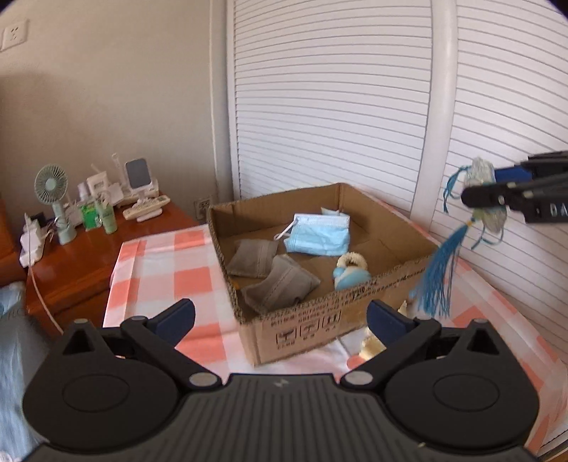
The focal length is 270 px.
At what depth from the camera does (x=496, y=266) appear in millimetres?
394

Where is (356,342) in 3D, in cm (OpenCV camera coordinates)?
(8.5, 11.7, 27.5)

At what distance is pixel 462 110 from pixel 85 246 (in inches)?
34.16

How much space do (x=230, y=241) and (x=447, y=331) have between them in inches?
14.84

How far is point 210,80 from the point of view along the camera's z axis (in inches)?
33.14

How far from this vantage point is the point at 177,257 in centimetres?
40.8

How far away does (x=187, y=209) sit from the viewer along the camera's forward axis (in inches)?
40.69

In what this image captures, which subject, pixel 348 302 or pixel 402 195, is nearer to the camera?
pixel 348 302

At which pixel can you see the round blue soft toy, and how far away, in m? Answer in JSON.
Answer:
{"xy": [350, 277], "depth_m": 0.282}

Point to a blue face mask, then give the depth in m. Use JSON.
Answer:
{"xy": [317, 234], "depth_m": 0.379}

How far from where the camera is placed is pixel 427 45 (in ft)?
1.168

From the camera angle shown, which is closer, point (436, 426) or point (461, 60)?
point (436, 426)

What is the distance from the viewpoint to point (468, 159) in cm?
37.7

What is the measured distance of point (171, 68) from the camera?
0.727 metres

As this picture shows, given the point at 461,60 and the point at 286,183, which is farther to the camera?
the point at 286,183

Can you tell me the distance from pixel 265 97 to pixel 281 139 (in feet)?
0.503

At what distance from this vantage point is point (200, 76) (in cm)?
81.1

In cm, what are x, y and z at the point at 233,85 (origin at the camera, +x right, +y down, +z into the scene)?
(-17.8, -56.7, 85.1)

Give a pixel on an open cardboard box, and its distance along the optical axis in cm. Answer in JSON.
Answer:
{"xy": [302, 321], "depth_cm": 23.3}

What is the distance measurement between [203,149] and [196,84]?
0.857 feet
